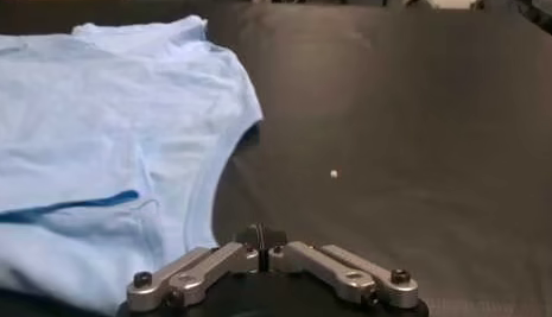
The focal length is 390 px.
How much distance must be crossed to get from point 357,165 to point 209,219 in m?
0.120

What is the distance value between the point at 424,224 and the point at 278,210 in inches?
3.65

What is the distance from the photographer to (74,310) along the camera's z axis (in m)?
0.194

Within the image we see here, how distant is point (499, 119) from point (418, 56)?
12.9 centimetres

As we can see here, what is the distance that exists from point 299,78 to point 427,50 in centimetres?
17.2

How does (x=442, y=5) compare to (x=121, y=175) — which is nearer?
(x=121, y=175)

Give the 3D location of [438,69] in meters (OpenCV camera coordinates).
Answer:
(0.173, -0.095, 0.431)

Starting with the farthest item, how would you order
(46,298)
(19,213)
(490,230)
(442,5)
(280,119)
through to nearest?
(442,5) → (280,119) → (490,230) → (19,213) → (46,298)

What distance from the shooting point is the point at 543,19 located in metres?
1.669

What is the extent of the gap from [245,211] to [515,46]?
41.7 cm

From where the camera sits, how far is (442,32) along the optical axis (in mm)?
511

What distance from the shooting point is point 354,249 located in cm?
23.9

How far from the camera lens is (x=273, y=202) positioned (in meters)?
0.266

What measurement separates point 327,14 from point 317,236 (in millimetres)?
392

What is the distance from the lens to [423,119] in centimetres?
35.5

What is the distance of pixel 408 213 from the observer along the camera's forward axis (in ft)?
0.874

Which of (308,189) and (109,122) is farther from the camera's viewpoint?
(109,122)

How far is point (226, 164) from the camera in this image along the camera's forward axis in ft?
0.960

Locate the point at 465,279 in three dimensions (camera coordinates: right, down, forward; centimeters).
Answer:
(10.5, 6.7, 22.9)

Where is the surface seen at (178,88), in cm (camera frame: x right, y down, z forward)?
(-9.4, -6.7, 36.5)

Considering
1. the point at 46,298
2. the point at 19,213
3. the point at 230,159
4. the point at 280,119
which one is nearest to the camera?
the point at 46,298

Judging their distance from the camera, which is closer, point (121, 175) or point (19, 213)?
point (19, 213)

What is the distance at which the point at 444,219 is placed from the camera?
264 millimetres
